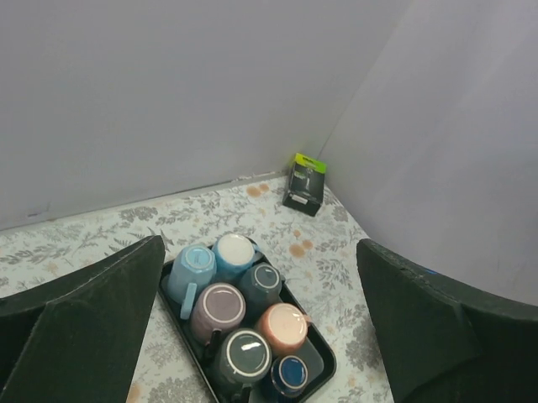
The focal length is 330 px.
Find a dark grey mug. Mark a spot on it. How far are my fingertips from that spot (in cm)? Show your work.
Where the fingertips would meet: pixel (259, 244), depth ≈ 14.9 cm
Dark grey mug: pixel (241, 363), depth ≈ 50.4 cm
Forward = object depth - fingertip depth = 50.4 - 14.9 = 35.5 cm
Right of the fingertips ≈ -3.1 cm
Down from the fingertips ≈ 22.6 cm
Total distance = √(forward² + right² + down²) = √(35.5² + (-3.1)² + 22.6²) = 42.2 cm
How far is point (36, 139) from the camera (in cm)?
53.2
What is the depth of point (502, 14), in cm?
62.6
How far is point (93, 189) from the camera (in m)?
0.67
